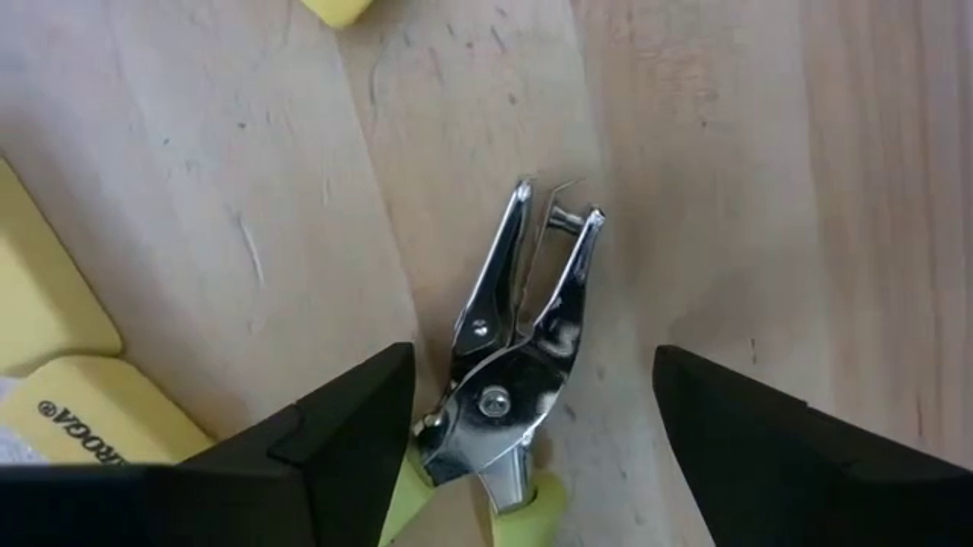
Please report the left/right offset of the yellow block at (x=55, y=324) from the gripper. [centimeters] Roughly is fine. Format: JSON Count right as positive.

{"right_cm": -9}

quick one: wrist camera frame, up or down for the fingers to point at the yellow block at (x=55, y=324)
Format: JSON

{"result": "up"}

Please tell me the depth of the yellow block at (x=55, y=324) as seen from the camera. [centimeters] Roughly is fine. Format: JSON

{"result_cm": 9}

